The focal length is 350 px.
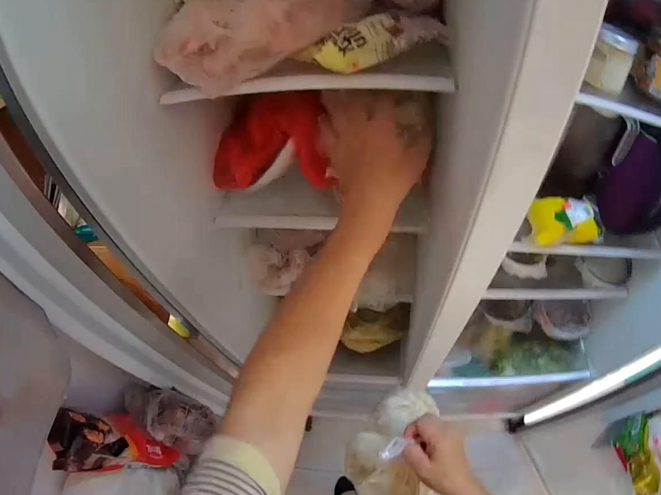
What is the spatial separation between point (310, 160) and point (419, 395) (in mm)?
348

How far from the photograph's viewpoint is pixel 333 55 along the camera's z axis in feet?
0.856

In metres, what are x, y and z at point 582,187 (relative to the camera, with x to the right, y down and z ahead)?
(0.422, -0.106, 0.476)

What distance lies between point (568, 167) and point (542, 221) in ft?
0.361

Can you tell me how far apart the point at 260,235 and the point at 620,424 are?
0.831 metres

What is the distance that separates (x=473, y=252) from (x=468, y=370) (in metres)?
0.758

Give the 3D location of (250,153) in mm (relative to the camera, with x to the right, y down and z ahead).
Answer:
(-108, -125, 447)

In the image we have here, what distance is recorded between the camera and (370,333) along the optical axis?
2.298 ft

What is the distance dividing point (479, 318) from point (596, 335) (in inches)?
12.83

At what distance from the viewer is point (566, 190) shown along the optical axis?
1.582 feet

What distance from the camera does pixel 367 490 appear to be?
0.379 m

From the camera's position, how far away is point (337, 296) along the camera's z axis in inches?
11.79

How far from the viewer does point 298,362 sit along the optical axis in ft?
0.888

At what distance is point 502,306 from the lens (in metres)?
0.788

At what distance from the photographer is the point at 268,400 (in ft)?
0.823

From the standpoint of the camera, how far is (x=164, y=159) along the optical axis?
370 mm

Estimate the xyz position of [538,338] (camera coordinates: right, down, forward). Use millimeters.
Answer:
(543, 239, 787)
